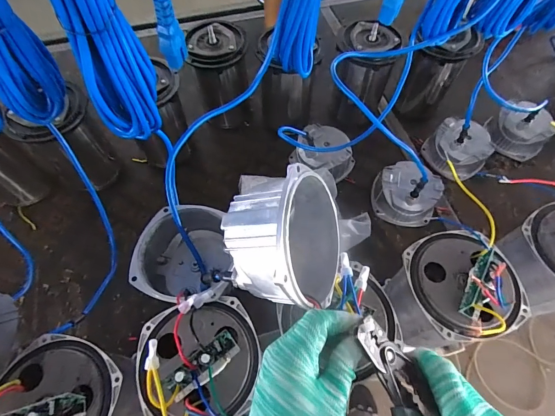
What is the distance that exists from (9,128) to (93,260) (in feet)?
0.931

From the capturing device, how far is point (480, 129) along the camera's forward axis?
0.740 meters

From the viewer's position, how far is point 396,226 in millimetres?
694

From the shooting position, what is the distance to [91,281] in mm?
653

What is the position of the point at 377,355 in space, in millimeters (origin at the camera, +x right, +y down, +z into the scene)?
(83, 122, 268)

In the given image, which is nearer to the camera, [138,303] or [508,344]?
[138,303]

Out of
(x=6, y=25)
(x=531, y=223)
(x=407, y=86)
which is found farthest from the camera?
(x=407, y=86)

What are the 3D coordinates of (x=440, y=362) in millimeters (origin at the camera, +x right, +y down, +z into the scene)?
(140, 133, 278)

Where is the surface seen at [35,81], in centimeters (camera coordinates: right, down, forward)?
(-29.8, -15.5, 39.8)

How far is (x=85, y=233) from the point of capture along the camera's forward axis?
27.55 inches

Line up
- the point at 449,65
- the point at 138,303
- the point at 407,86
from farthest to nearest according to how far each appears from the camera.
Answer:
the point at 407,86 > the point at 449,65 > the point at 138,303

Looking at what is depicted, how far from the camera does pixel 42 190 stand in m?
0.729

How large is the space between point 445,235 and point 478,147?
0.396m

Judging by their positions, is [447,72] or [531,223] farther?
[447,72]

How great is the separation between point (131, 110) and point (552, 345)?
1.761 m

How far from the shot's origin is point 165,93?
61.6cm

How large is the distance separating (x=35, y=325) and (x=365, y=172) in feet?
2.503

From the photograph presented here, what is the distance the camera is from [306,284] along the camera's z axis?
15.39 inches

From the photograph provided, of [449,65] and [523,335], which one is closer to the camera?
[449,65]

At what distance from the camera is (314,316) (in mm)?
276

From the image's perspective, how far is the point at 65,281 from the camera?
2.081 feet

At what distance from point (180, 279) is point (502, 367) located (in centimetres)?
148.5

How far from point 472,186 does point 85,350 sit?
0.815 m
